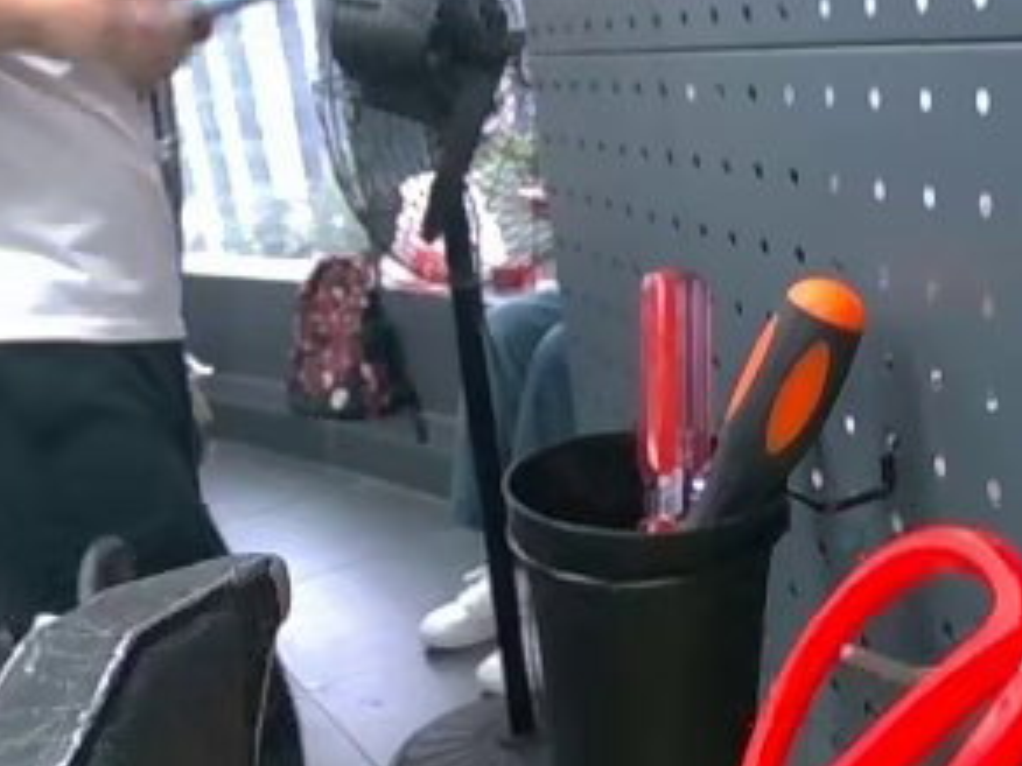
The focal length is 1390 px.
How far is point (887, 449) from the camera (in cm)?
41.3
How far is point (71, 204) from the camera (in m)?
1.043
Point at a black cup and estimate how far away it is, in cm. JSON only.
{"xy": [652, 620], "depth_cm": 38.2}
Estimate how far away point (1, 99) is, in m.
1.013
